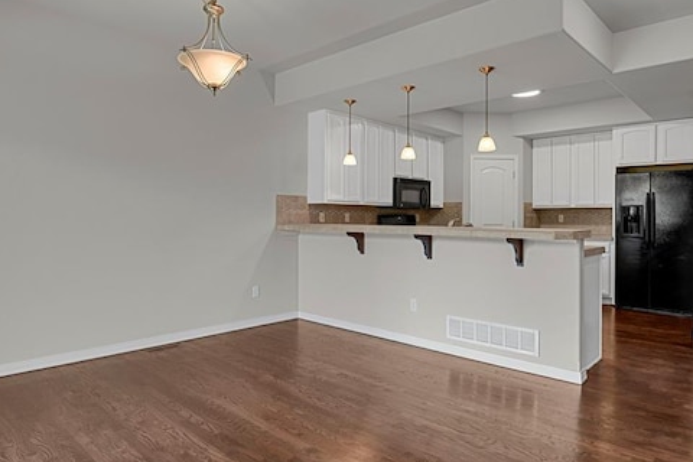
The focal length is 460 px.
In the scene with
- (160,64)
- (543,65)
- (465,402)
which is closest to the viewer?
(465,402)

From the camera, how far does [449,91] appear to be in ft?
14.3

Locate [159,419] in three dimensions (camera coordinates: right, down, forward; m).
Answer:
(-1.07, 1.08, 2.76)

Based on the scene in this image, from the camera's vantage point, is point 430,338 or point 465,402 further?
point 430,338

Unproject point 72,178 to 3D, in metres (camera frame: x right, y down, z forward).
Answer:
(-2.15, -0.42, 3.76)

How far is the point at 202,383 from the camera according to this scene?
3.33 meters

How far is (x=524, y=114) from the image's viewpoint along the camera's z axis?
655 centimetres

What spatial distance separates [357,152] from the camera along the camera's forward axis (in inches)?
227

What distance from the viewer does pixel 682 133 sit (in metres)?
5.37

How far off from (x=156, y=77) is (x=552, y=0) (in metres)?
3.28

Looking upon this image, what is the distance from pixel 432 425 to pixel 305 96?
3.40 metres

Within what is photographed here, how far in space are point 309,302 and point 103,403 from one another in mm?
2570

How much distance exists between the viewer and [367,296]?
466cm

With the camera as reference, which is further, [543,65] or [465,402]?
[543,65]

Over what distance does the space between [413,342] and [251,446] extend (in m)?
2.10

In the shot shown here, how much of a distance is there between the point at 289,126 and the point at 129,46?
179cm

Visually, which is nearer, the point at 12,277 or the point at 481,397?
the point at 481,397

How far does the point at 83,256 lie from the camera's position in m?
3.84

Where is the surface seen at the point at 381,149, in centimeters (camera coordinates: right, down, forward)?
(48, -108, 608)

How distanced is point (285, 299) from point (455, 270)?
217 cm

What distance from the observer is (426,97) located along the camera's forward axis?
459 cm

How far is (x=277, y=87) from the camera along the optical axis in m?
5.07

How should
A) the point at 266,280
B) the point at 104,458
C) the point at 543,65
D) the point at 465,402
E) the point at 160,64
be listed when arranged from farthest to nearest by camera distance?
the point at 266,280 > the point at 160,64 > the point at 543,65 > the point at 465,402 > the point at 104,458
